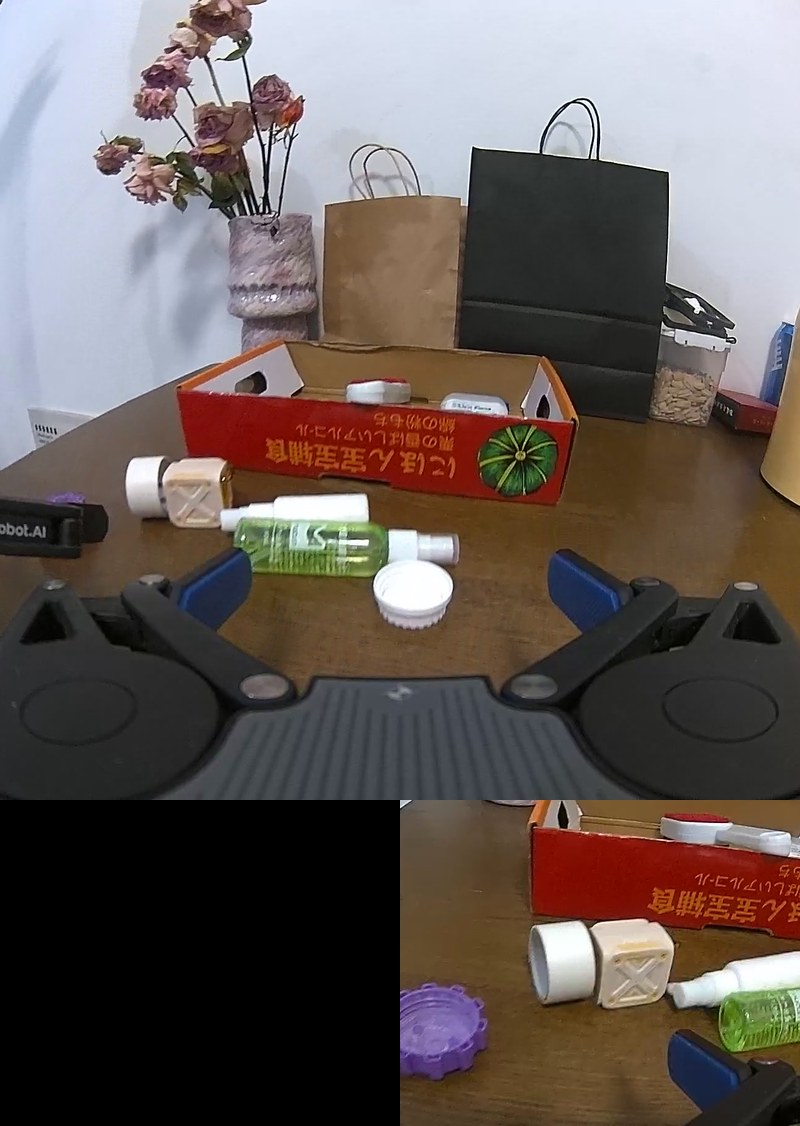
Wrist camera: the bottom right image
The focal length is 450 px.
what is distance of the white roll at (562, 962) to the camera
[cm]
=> 23.5 cm
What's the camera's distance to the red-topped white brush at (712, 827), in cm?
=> 38.8 cm
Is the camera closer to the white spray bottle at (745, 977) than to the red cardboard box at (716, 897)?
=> yes
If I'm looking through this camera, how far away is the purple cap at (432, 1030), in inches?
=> 8.4 in
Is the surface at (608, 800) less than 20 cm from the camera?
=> no
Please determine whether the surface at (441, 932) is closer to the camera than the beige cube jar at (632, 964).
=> no
